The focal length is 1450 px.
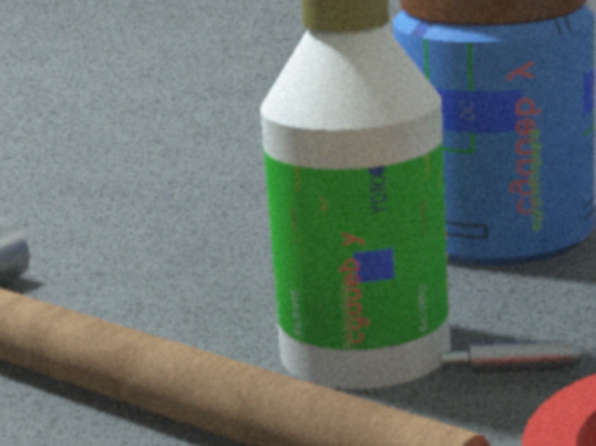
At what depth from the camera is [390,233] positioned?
0.492 m

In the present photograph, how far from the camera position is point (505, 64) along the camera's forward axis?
57.1 centimetres

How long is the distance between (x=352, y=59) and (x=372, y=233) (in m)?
0.059

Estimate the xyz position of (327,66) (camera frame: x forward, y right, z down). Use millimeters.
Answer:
(485, 10, -53)

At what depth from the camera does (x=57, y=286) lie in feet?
2.038

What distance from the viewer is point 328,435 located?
1.450 ft

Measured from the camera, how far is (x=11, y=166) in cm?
78.5

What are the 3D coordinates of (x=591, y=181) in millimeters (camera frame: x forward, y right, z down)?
(613, 126, -18)

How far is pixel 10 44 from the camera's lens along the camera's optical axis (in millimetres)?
1062

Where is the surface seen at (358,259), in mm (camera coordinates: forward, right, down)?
(494, 21, 12)

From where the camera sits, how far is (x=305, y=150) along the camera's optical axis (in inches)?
19.11

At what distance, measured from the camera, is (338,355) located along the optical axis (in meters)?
0.508

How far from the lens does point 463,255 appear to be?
0.604 m
